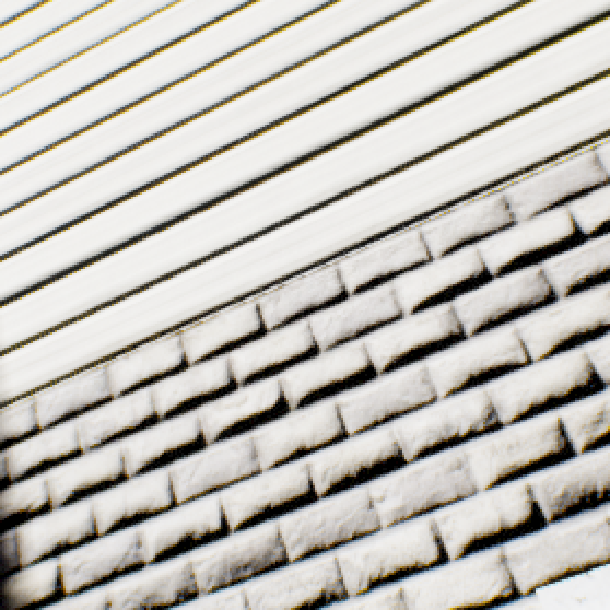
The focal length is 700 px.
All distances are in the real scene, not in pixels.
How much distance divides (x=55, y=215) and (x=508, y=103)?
4.99 feet

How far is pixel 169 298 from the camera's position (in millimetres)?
2153

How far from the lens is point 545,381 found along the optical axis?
175 centimetres

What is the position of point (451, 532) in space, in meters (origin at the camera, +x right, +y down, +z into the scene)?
(0.35, 0.53, 1.75)

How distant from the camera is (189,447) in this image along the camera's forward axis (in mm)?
2017

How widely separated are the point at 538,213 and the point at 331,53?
2.78ft

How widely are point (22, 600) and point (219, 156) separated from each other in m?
1.41

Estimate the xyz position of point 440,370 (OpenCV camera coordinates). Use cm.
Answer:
(35, 16, 184)

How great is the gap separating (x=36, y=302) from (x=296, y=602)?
1.23 m

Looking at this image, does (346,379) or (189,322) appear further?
(189,322)

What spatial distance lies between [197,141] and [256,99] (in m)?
0.24

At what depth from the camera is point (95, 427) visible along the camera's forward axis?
2.13 m

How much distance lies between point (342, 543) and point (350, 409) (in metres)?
0.32

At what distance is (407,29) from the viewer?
211cm

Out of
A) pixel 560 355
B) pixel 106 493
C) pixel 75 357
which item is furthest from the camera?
pixel 75 357

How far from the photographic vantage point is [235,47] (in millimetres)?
2309

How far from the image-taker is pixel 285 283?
6.69ft

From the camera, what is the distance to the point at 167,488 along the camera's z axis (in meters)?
2.01

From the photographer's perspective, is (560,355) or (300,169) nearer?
(560,355)

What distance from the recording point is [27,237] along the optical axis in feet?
7.84

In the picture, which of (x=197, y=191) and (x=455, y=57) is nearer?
(x=455, y=57)

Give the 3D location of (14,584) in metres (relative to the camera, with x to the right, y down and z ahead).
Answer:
(-0.83, 0.78, 2.09)

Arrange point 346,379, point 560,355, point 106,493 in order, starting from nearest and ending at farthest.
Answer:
point 560,355
point 346,379
point 106,493
